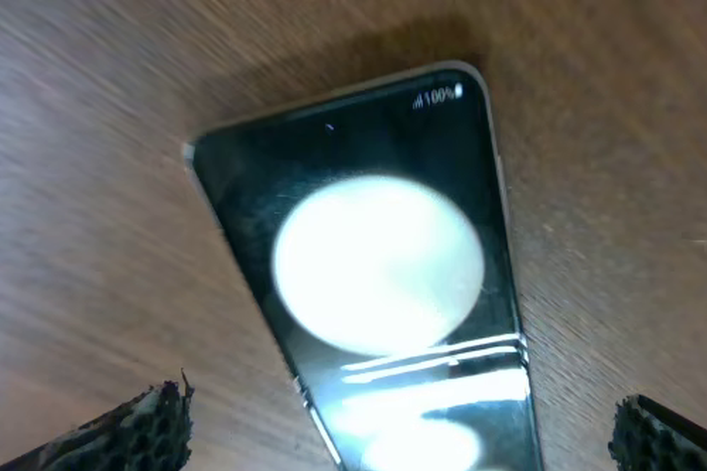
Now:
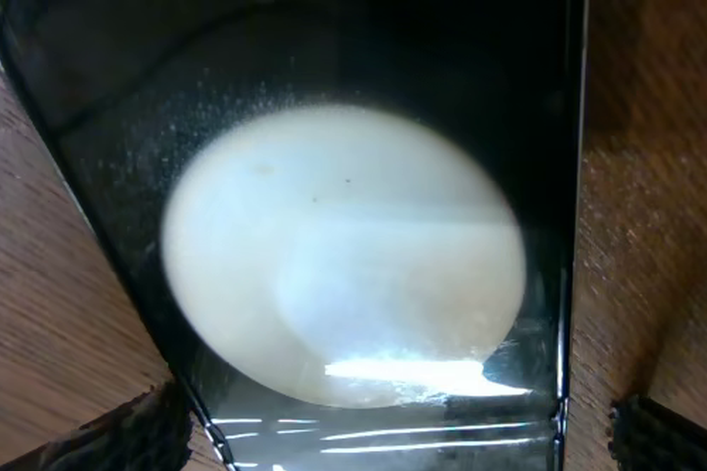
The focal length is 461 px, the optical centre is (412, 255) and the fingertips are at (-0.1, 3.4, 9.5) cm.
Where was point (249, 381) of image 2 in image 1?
[321, 342]
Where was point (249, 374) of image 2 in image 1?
[321, 336]
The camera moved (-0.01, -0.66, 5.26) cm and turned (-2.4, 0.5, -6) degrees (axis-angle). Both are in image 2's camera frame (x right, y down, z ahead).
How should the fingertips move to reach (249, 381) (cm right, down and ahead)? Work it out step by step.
In image 1: (321, 342)
Lens distortion: small
With the camera's turn undone = (321, 342) rotated by (2.4, -0.5, 6) degrees = (310, 312)
Parallax in y = 312 − 381 = -69 px
Pixels from centre = 312 − 255 = 57 px
Depth = (focal length × move down − pixels from centre × move ahead) / parallax = (461 × (-0.66) − 57 × 5.26) / (-69) = (-304.26 − 299.82) / (-69) = -604.08 / (-69) = 8.8 cm
Right of the camera = (x − centre x) × depth / focal length = (249 − 412) × 8.8 / 461 = -3.1 cm
Down from the camera = (y − centre y) × depth / focal length = (381 − 255) × 8.8 / 461 = 2.4 cm
Offset = (right, down, depth) − fingertips = (-3.1, 2.4, 8.8) − (-0.1, 3.4, 9.5) = (-3.0, -1.0, -0.7) cm
Between the fingers? maybe
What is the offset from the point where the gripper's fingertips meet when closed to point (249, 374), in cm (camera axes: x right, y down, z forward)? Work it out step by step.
In image 1: (321, 336)
Lens distortion: small
With the camera's turn undone = (321, 336) rotated by (2.4, -0.5, 6) degrees = (310, 306)
Parallax in y = 306 − 374 = -68 px
Pixels from centre = 306 − 255 = 51 px
Depth = (focal length × move down − pixels from centre × move ahead) / parallax = (461 × (-0.66) − 51 × 5.26) / (-68) = (-304.26 − 268.26) / (-68) = -572.52 / (-68) = 8.4 cm
Right of the camera = (x − centre x) × depth / focal length = (249 − 412) × 8.4 / 461 = -3.0 cm
Down from the camera = (y − centre y) × depth / focal length = (374 − 255) × 8.4 / 461 = 2.2 cm
Offset = (right, down, depth) − fingertips = (-3.0, 2.2, 8.4) − (-0.1, 3.4, 9.5) = (-2.9, -1.2, -1.1) cm
Between the fingers? maybe
